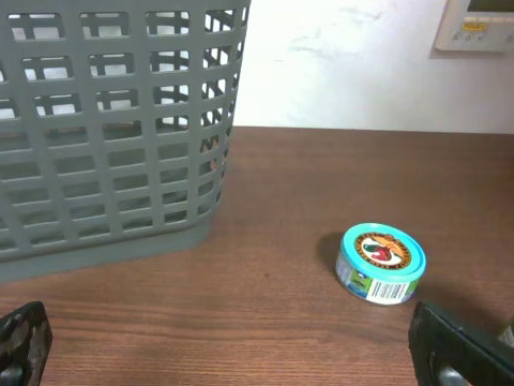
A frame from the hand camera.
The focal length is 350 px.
Which is closer to the gripper's fingertips, the small jar at <381, 256> or the basket at <62, 153>?
Answer: the basket
